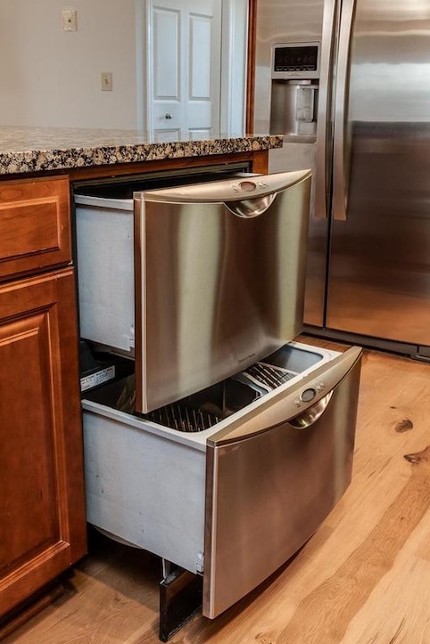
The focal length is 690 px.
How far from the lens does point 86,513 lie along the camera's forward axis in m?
1.41

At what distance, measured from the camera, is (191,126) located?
474cm

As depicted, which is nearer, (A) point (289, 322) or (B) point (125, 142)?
(B) point (125, 142)

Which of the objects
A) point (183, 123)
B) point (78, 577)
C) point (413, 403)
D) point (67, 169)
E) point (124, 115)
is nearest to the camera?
point (67, 169)

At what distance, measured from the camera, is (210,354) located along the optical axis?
136 centimetres

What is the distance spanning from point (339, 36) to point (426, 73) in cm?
36

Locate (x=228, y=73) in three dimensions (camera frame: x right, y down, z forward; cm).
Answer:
(10, -180, 493)

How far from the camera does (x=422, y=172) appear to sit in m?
2.55

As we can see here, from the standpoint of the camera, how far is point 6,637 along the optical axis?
4.23 ft

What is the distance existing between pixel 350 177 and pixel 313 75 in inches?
16.9

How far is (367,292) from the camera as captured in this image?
2793 mm

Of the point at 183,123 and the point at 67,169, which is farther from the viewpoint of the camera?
the point at 183,123

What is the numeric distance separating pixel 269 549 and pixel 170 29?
386 centimetres

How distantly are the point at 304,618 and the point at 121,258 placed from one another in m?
0.78

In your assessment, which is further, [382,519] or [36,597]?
[382,519]

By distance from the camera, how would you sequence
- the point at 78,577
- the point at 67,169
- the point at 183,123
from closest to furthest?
the point at 67,169
the point at 78,577
the point at 183,123

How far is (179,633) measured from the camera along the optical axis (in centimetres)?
131

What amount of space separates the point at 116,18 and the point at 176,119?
1170 mm

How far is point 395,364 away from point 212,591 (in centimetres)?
169

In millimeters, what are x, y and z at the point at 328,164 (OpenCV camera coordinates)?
(448, -622, 2705)

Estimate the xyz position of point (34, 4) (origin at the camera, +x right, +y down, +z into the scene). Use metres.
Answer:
(-0.81, -1.43, 3.06)

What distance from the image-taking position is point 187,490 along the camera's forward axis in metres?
1.22

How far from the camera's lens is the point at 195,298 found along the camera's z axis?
128 cm
